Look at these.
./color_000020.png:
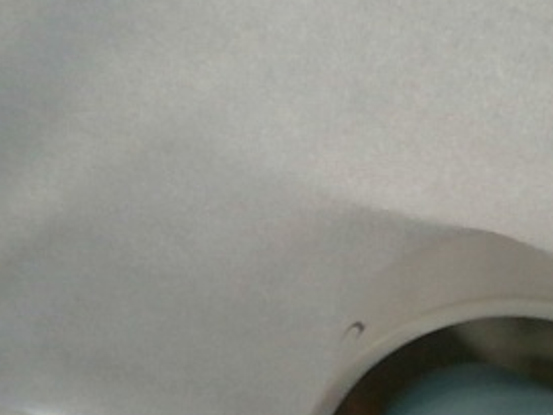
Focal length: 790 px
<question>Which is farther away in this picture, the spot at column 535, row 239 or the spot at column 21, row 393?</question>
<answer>spot at column 21, row 393</answer>
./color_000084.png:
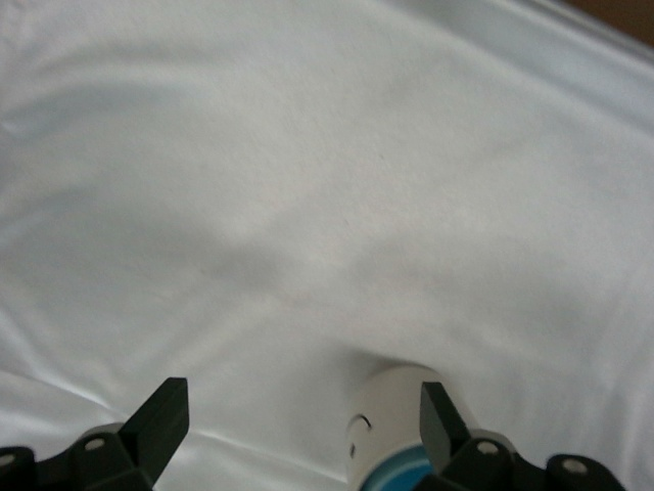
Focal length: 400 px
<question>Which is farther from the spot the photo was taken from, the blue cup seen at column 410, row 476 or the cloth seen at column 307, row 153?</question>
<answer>cloth</answer>
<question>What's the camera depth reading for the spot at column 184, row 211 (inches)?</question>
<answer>10.1</answer>
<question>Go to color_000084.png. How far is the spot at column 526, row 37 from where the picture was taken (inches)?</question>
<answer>9.3</answer>
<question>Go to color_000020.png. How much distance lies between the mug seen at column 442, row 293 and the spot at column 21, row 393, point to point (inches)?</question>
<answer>5.8</answer>
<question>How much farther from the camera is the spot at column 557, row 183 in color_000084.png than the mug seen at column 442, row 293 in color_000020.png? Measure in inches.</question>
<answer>1.3</answer>
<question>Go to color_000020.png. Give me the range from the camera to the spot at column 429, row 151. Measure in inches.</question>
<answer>9.5</answer>
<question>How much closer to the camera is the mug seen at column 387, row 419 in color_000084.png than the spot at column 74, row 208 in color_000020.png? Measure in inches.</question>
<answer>1.4</answer>
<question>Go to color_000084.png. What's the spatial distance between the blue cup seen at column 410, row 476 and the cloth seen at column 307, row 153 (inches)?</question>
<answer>7.4</answer>
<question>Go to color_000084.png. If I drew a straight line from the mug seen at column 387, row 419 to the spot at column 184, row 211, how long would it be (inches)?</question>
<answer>7.0</answer>
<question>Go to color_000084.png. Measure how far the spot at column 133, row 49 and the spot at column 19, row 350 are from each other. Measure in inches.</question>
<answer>8.4</answer>
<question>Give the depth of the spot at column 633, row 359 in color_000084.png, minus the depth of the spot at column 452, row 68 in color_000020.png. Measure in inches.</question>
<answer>1.8</answer>
